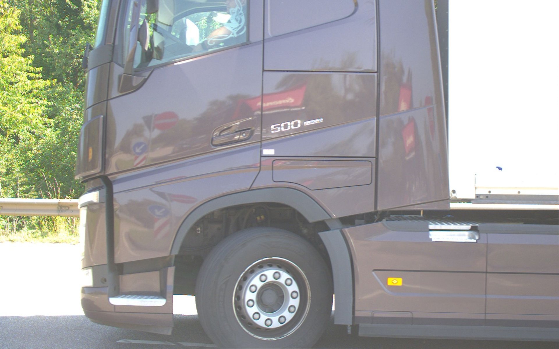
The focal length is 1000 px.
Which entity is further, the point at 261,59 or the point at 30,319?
the point at 30,319

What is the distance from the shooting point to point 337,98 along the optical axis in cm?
705

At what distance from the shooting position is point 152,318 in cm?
712

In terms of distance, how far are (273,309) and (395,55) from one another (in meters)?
1.99

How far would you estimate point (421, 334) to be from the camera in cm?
707

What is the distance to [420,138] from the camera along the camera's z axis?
280 inches

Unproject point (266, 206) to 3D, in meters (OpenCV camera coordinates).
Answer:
(-0.08, 0.25, 7.01)

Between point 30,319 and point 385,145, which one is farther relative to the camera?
point 30,319

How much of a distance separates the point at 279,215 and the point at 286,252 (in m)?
0.68

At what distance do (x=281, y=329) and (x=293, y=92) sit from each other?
169 cm

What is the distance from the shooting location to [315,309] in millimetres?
7148

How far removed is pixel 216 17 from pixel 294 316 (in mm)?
3473

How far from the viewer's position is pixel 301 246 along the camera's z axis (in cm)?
708

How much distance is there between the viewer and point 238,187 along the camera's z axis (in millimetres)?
7103

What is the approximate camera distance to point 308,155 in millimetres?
7092

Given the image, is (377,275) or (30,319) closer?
(377,275)

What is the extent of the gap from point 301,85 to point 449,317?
1941mm

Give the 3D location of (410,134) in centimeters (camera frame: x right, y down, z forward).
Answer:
(95, -26, 709)

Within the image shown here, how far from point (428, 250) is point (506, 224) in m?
1.31

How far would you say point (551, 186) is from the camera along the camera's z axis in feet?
23.7

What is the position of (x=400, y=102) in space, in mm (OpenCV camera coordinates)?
(873, -483, 7102)
